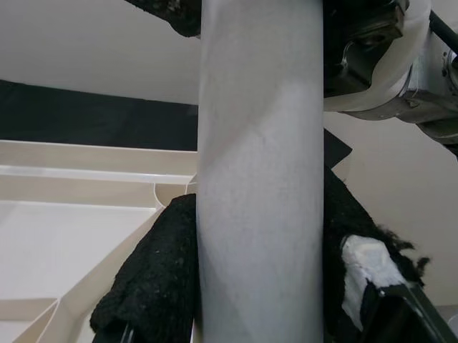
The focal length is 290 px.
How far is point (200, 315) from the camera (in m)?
0.069
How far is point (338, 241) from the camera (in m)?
0.063
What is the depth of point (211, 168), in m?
0.071
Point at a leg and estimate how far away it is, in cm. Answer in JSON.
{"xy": [261, 179], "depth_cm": 6.6}
